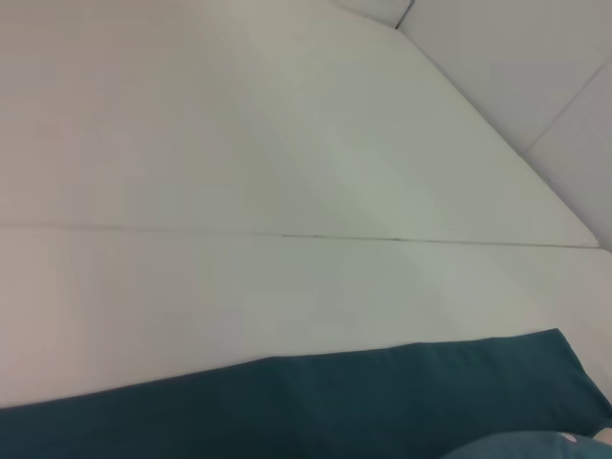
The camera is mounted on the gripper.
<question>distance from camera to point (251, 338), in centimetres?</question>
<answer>37.2 cm.</answer>
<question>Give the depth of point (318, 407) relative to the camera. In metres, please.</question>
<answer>0.357 m.</answer>
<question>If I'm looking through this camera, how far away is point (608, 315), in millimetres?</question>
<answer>690 mm.</answer>
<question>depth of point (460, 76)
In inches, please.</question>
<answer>42.5 in.</answer>
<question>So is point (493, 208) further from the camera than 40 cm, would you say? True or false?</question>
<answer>True.</answer>
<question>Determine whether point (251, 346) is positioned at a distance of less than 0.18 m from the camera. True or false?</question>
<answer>False.</answer>
